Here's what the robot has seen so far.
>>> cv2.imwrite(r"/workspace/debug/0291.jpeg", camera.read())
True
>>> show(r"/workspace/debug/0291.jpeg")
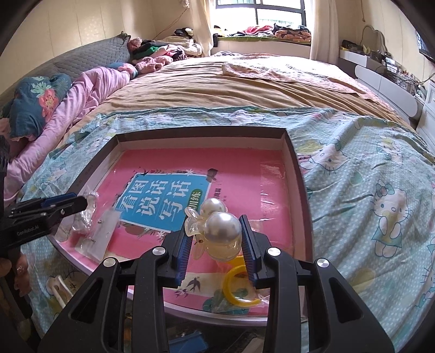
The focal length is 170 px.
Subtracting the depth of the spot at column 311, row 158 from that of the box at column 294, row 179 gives -4.5 centimetres.
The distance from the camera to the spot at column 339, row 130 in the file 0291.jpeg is 23.8 centimetres.
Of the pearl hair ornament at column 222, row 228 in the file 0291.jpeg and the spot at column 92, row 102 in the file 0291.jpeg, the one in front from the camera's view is the pearl hair ornament at column 222, row 228 in the file 0291.jpeg.
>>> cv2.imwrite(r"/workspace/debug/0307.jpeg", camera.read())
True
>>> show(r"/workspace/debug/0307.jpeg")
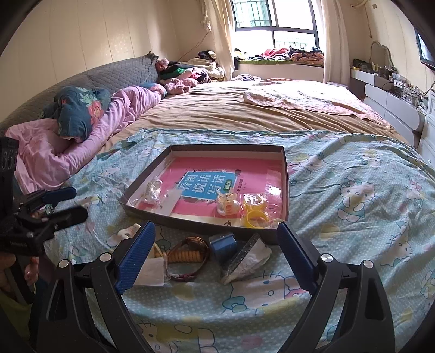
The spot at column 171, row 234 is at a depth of 26.3 centimetres.
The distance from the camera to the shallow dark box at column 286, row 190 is 26.7 centimetres.
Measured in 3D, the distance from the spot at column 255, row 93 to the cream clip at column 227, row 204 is 75.1 centimetres.
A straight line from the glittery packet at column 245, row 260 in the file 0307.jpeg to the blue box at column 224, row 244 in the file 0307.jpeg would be 3.5 centimetres long.
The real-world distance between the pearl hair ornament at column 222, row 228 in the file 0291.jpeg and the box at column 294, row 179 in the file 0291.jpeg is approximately 11.4 centimetres.
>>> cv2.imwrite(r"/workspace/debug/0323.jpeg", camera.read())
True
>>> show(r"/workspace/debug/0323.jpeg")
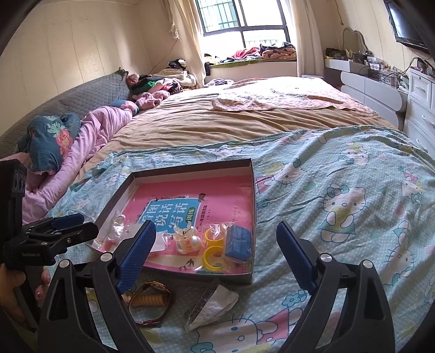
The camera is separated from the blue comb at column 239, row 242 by 19.6 centimetres.
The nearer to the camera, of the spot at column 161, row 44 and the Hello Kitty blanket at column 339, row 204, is the Hello Kitty blanket at column 339, row 204.
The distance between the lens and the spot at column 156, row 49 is 212.1 centimetres.
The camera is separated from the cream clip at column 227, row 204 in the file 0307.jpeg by 26.5 centimetres.
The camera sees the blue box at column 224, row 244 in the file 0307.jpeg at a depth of 19.6 centimetres.
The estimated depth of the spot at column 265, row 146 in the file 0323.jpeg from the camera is 41.0 centimetres.
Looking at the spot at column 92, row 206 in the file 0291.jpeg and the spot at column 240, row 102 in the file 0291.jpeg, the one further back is the spot at column 240, row 102 in the file 0291.jpeg.
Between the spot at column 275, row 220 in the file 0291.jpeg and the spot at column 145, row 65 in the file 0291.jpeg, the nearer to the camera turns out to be the spot at column 275, row 220 in the file 0291.jpeg.
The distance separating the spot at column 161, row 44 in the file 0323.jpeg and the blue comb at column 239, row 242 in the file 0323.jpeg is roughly 317.2 centimetres.
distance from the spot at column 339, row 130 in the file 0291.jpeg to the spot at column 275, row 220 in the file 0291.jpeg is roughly 23.0 centimetres
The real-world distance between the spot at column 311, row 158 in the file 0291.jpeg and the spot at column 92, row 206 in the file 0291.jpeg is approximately 31.8 centimetres.
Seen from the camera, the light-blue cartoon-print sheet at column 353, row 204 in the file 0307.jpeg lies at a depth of 22.3 centimetres.
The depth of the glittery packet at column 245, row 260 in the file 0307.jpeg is 18.3 centimetres.
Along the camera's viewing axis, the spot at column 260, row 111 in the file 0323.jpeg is 63.0 centimetres out.
